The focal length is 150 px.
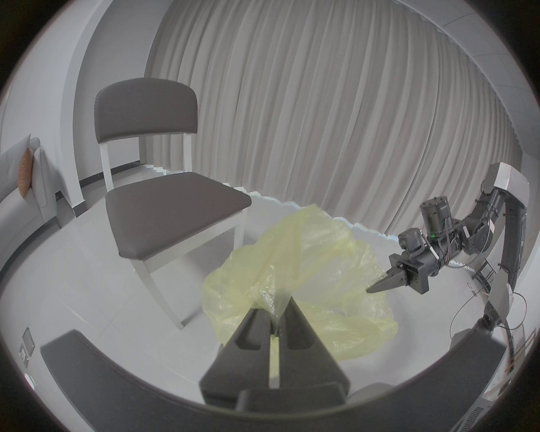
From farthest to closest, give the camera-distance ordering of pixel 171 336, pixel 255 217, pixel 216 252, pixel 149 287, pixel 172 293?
pixel 255 217, pixel 216 252, pixel 172 293, pixel 171 336, pixel 149 287

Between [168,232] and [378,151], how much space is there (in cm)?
158.3

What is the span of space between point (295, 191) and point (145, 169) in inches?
85.32

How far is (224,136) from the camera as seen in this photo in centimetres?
136.0

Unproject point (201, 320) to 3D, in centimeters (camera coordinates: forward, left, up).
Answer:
(46.8, 27.1, -40.7)

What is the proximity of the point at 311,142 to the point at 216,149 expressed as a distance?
3.219ft

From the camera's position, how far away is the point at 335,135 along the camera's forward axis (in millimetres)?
1142

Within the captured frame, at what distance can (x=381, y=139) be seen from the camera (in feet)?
3.371

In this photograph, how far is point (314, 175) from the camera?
4.347 feet

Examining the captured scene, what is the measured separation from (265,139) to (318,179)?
639 millimetres

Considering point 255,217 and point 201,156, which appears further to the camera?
point 201,156

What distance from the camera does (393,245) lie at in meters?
1.289

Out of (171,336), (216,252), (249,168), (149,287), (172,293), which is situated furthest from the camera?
(249,168)

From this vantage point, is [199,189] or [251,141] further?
[251,141]

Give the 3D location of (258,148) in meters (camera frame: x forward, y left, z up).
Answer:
(1.321, 0.116, 0.664)

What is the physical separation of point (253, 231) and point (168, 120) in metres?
0.823

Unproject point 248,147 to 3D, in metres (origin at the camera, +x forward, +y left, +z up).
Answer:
(1.365, 0.216, 0.695)

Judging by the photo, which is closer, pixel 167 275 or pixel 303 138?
pixel 167 275

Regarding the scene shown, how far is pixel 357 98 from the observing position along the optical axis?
0.907 meters

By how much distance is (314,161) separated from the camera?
1.266 meters

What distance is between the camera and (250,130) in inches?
50.73

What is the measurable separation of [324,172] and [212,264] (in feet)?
3.980

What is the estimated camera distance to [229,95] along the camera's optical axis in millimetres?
1150
